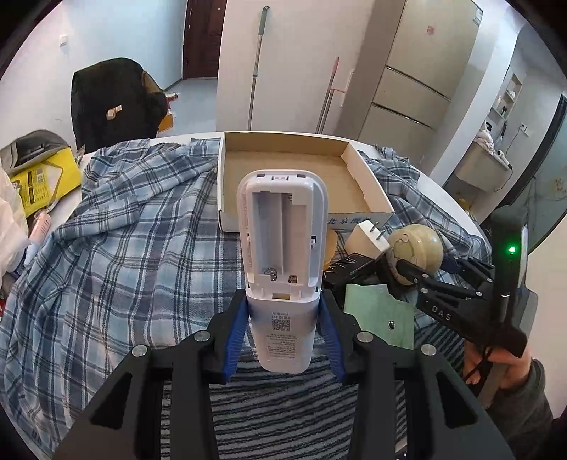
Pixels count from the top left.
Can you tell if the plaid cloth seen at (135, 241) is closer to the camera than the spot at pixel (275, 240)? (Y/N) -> N
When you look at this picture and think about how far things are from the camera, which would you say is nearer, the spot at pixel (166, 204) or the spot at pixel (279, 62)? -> The spot at pixel (166, 204)
